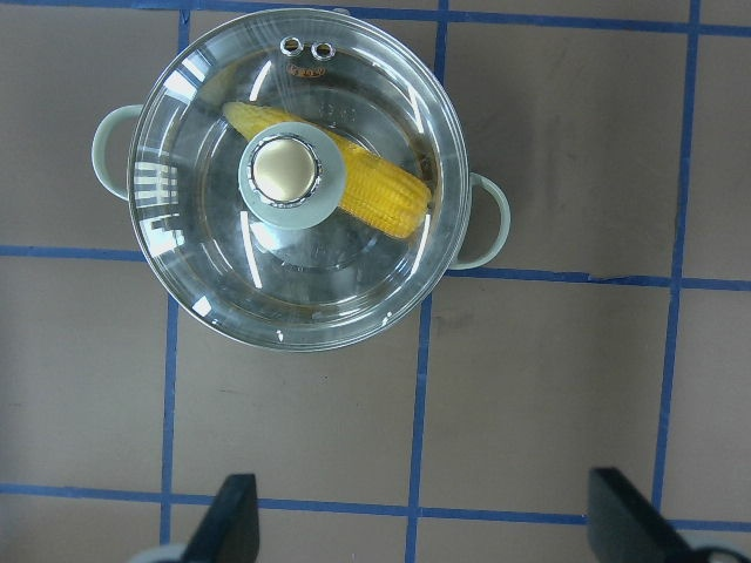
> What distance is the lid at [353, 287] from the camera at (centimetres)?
It's about 44.1 cm away.
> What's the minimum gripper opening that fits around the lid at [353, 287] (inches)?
9.7 in, roughly.
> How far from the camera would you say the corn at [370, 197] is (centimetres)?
It's 42.0 cm away.
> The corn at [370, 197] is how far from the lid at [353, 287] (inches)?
Looks like 2.9 in.
